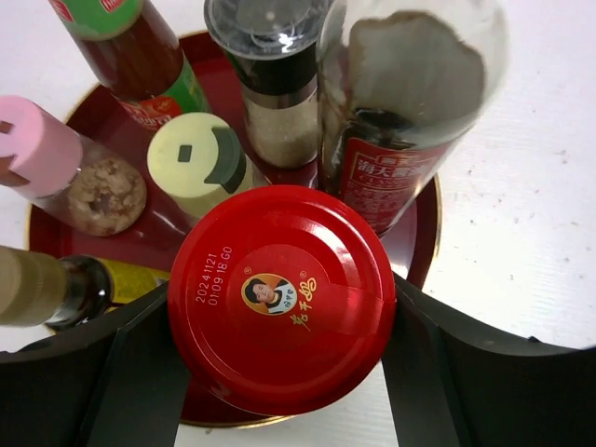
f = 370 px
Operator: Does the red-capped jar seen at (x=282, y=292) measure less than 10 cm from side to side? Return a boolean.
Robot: True
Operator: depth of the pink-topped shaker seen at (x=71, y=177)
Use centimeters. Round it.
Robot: Somewhere near 21 cm.
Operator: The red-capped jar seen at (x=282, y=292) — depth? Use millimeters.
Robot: Estimated at 103 mm.
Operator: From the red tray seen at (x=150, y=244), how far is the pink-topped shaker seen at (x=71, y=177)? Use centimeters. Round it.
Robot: I get 8 cm.
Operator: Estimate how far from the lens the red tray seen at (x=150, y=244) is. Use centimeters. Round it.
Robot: 28 cm.
